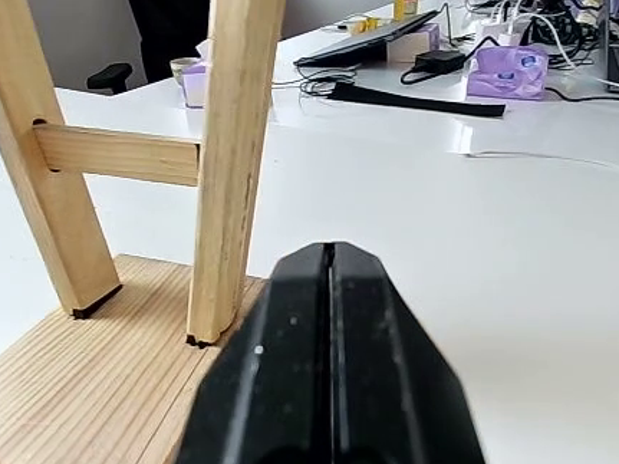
<question>Report the depth value at point x=559, y=378. Don't use digits.</question>
<answer>Twenty-five centimetres</answer>
<question>Report the depth value at point x=384, y=303. Don't use digits.</question>
<answer>Seven centimetres</answer>
<question>Report the depth value at point x=580, y=253. Don't use digits.</question>
<answer>Thirty-five centimetres</answer>
<question>Report the depth value at point x=197, y=180. Don't use digits.</question>
<answer>Nineteen centimetres</answer>
